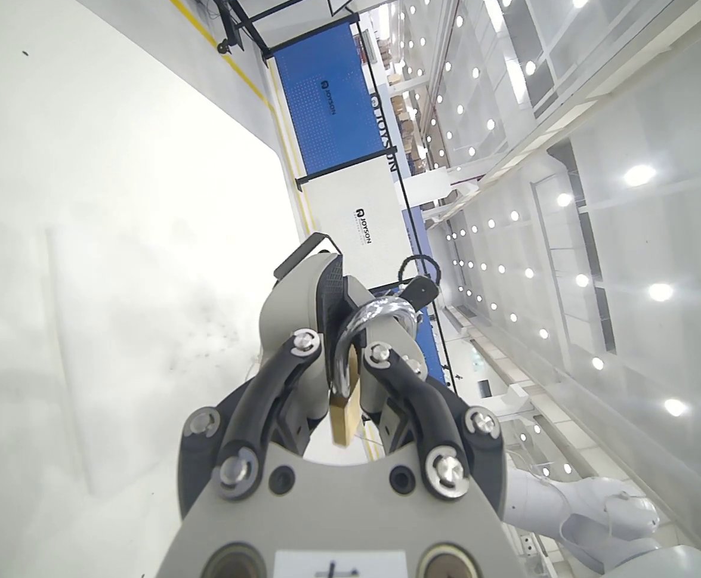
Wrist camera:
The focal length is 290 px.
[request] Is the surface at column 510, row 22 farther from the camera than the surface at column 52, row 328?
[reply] yes
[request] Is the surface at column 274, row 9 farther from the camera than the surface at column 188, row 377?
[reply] yes
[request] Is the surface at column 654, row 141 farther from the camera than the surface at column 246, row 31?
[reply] yes
